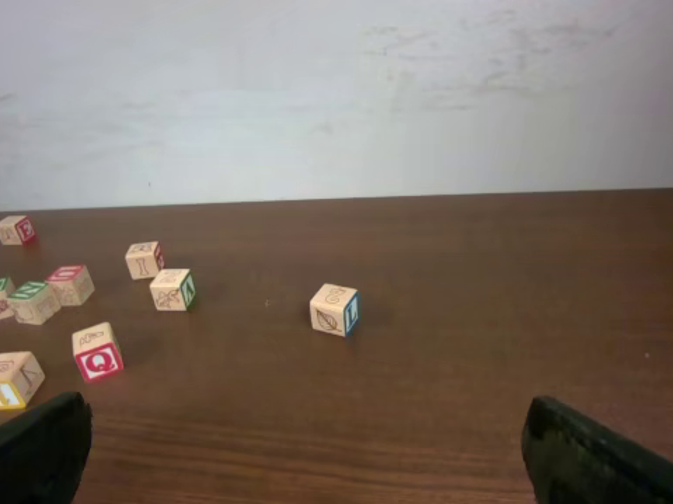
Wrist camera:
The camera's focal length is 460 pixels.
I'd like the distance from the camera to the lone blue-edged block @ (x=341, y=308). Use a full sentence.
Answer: From where the picture was taken, the lone blue-edged block @ (x=341, y=308) is about 36.5 cm away.
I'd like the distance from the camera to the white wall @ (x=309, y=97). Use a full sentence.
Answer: From where the picture was taken, the white wall @ (x=309, y=97) is about 56.9 cm away.
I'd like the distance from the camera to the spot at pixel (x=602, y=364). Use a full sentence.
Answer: From where the picture was taken, the spot at pixel (x=602, y=364) is about 33.7 cm away.
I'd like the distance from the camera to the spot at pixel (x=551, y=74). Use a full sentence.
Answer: From where the picture was taken, the spot at pixel (x=551, y=74) is about 53.4 cm away.
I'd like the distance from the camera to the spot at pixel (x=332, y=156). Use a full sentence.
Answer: From where the picture was taken, the spot at pixel (x=332, y=156) is about 60.6 cm away.
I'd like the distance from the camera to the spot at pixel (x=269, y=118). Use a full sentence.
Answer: From where the picture was taken, the spot at pixel (x=269, y=118) is about 58.7 cm away.
